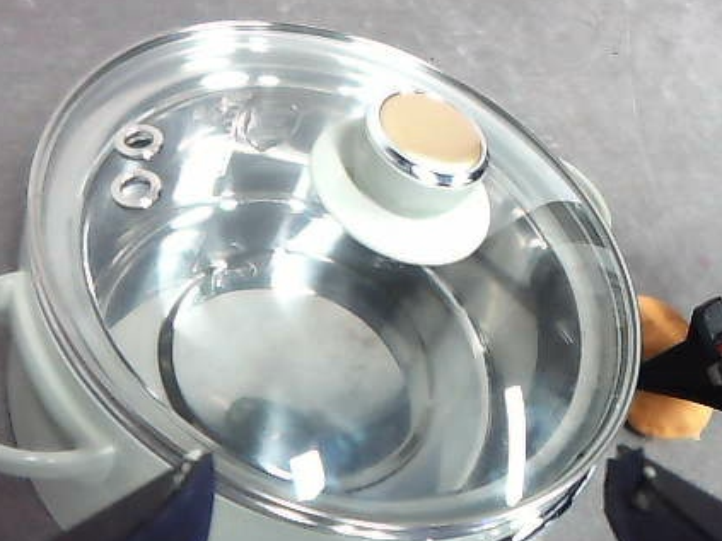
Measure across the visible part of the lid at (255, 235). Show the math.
True size ≈ 23.0 cm
Edge pixels: (55, 118), (605, 442)
Size in pixels = √((605 - 55)² + (442 - 118)²) = 638 px
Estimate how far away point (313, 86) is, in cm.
35.9
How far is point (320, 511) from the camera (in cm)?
23.0
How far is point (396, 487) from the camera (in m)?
0.352
